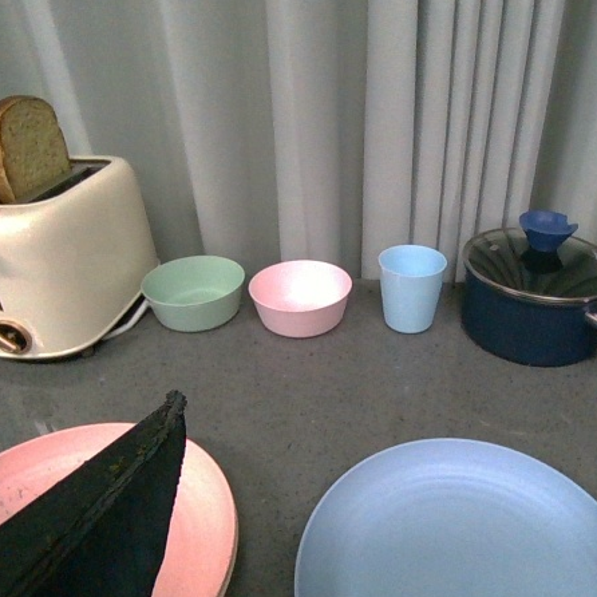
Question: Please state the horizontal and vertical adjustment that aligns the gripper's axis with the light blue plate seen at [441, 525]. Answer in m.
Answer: Right by 0.051 m, down by 0.266 m

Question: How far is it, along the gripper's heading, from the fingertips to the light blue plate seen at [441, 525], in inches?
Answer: 6.9 in

